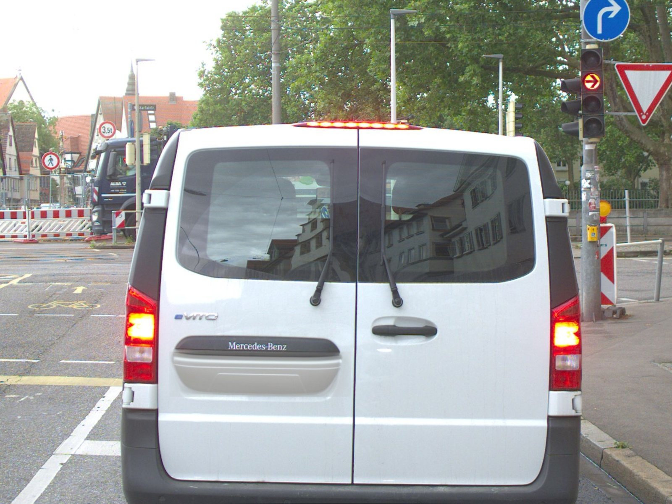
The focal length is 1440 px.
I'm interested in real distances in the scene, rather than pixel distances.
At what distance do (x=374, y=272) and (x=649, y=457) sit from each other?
367cm

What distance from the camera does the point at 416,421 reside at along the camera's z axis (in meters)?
5.45

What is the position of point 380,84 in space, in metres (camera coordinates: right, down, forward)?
(1.48, -5.52, 47.76)

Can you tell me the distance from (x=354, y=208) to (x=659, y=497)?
295cm

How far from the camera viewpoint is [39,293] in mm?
21600

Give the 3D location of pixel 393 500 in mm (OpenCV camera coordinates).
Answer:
(220, 937, 5474)

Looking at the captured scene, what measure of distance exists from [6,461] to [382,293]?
4091mm

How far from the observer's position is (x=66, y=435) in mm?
9515

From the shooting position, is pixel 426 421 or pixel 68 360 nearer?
pixel 426 421

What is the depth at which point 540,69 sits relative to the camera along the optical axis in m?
49.4

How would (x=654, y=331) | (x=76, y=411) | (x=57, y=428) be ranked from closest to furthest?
1. (x=57, y=428)
2. (x=76, y=411)
3. (x=654, y=331)

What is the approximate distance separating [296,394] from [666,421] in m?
5.12

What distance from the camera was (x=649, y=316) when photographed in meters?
18.6

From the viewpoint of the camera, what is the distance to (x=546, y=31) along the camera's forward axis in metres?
42.1

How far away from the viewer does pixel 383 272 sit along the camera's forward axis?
5.42 meters

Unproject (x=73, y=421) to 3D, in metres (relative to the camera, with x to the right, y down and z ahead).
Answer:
(-1.84, 1.18, 10.09)

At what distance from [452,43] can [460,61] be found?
101 centimetres

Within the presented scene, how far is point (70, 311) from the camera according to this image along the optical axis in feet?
61.4

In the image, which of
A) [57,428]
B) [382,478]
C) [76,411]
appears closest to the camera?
[382,478]

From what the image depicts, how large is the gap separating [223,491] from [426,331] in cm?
98

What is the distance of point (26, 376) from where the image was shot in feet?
40.6

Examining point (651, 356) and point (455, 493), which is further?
point (651, 356)

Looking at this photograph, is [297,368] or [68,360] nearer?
[297,368]
